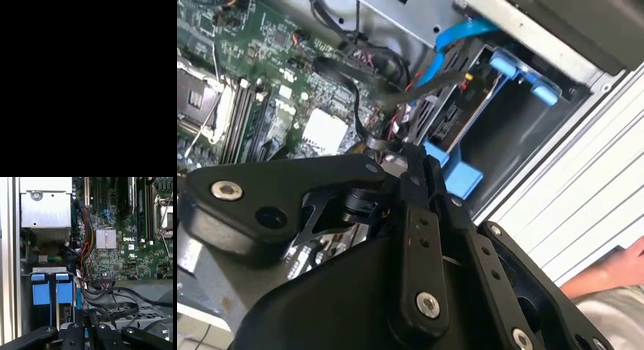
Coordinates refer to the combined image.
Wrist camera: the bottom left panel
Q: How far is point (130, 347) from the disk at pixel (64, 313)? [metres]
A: 0.133 m
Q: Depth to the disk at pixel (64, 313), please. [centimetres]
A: 21.6 cm
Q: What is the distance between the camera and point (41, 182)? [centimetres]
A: 19.9 cm
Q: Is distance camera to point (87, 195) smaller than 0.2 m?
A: nope
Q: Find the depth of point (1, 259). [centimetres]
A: 34.0 cm
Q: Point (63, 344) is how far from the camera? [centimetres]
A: 8.6 cm
